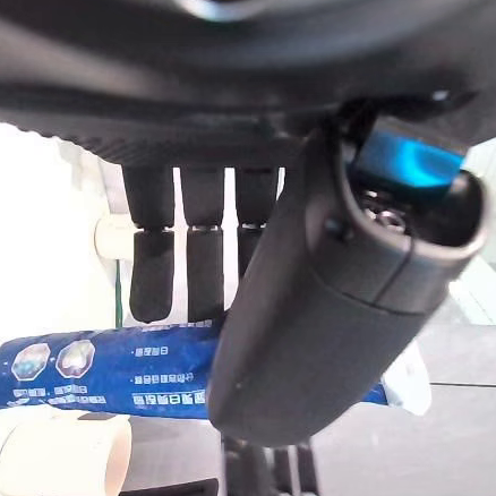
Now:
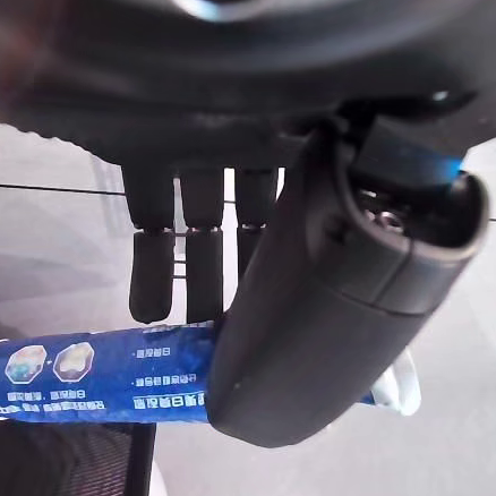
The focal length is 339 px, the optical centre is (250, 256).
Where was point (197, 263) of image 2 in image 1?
on the gripper
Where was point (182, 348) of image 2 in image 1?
on the gripper
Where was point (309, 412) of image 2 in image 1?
on the gripper
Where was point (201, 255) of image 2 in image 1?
on the gripper
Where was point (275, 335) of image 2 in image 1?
on the gripper
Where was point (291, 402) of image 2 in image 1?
on the gripper
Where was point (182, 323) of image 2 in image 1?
on the gripper
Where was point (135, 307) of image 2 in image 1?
on the gripper
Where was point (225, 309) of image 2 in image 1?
on the gripper
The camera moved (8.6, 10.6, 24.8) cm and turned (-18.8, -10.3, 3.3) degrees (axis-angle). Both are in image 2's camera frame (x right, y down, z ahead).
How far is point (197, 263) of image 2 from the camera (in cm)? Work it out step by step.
In image 1: it moves with the camera, so can't triangulate
Estimated depth ≈ 5.6 cm
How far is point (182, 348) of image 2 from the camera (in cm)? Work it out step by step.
In image 1: it moves with the camera, so can't triangulate
Estimated depth ≈ 6.1 cm
